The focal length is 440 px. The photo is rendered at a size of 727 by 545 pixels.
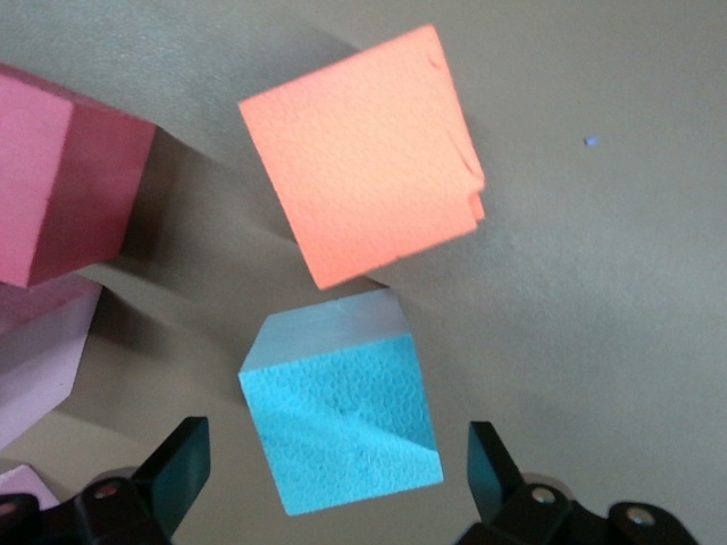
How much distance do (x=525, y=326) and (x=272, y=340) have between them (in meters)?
0.12

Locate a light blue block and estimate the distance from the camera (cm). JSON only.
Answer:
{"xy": [342, 414], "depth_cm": 14.7}

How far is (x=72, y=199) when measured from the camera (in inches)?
5.57

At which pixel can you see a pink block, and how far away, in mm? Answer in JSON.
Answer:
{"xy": [33, 352], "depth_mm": 161}

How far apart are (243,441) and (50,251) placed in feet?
0.41

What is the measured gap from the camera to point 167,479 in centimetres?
11.9

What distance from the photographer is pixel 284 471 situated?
0.497 ft

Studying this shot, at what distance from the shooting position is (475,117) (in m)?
0.19

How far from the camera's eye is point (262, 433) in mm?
148

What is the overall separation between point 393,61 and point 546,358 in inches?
6.21

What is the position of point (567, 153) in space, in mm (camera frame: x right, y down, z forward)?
(87, -54, 191)

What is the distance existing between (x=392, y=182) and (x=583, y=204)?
0.369 feet

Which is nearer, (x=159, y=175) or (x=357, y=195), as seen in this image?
(x=357, y=195)

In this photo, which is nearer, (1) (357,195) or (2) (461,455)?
(1) (357,195)

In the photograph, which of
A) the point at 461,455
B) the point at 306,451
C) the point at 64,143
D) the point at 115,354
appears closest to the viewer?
the point at 64,143

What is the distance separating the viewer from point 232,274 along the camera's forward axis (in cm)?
19.7

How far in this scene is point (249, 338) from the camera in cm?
20.5

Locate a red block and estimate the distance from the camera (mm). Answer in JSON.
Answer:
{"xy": [57, 181], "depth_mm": 130}

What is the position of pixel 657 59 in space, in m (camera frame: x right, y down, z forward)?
(0.122, -0.092, 0.184)

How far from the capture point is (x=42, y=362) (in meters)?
0.17
